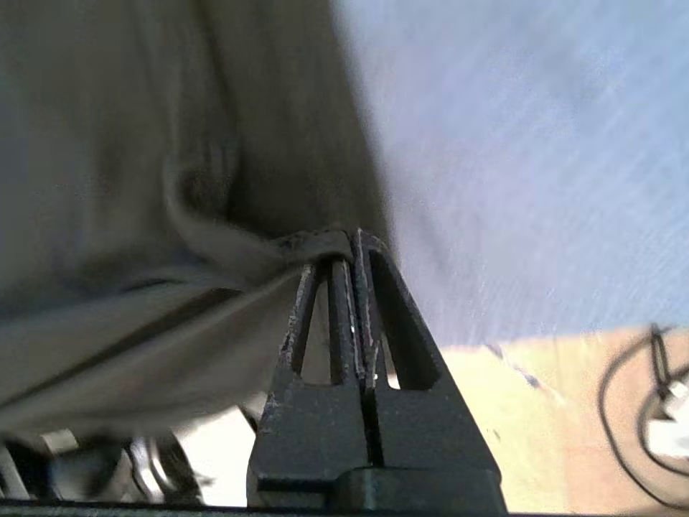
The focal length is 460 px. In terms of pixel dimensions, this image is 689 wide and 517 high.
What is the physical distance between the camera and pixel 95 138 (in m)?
0.140

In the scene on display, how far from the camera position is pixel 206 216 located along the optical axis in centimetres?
14.7

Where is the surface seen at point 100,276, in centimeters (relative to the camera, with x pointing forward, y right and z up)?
(15.6, -8.6, -0.6)

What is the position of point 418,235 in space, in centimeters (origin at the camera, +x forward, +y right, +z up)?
(17.1, 2.6, 0.8)

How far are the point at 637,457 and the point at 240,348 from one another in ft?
2.926

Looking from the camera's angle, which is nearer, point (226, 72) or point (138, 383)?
point (226, 72)

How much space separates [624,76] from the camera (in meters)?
0.153

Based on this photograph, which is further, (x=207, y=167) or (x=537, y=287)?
(x=537, y=287)

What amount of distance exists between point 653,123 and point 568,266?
55 millimetres

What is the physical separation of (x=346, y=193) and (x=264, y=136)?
3.3 cm

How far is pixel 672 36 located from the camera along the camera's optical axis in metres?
0.148

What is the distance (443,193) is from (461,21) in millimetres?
55

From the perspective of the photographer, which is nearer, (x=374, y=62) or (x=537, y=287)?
(x=374, y=62)

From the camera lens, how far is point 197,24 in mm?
132

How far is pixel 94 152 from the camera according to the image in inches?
5.56

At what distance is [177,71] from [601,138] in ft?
0.451

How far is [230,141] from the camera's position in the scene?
14.6cm

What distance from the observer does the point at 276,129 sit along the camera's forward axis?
14.8 cm

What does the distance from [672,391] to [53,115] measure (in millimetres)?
914

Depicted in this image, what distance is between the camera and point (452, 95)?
0.512 feet

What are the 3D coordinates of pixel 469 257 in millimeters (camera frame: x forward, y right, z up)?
(177, 46, 0)
